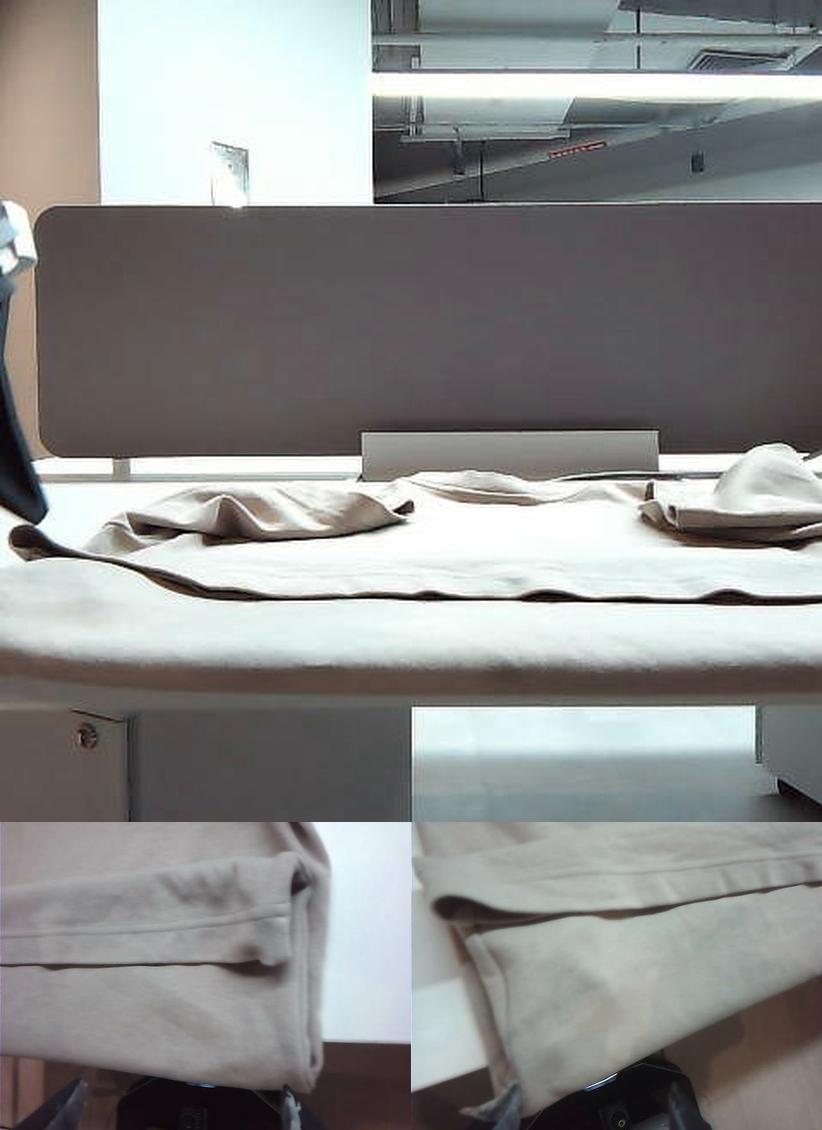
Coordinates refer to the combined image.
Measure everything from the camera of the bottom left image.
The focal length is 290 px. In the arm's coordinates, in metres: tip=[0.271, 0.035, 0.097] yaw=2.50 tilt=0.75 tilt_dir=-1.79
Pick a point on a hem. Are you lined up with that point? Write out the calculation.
Hem: pixel (148, 928)
Going straight down, the gripper lands at: (235, 1060)
Offset right in the picture ≈ -0.058 m
Offset up in the picture ≈ 0.076 m
Picture right, in the arm's axes = (cos(yaw), sin(yaw)) = (cos(2.50), sin(2.50)) = (-0.801, 0.598)
Picture up, in the arm's axes = (-sin(yaw), cos(yaw)) = (-0.598, -0.801)
Move = offset right × picture right + offset up × picture up = -0.058 × (-0.801, 0.598) + 0.076 × (-0.598, -0.801) = (0.001, -0.096) m
New position = tip + move = (0.271, 0.035) + (0.001, -0.096) = (0.272, -0.061) m
Distance to move = √(0.001² + (-0.096)²) = 0.096 m
Lined up (within 0.02 m)? 0.096 ≥ 0.02, so no
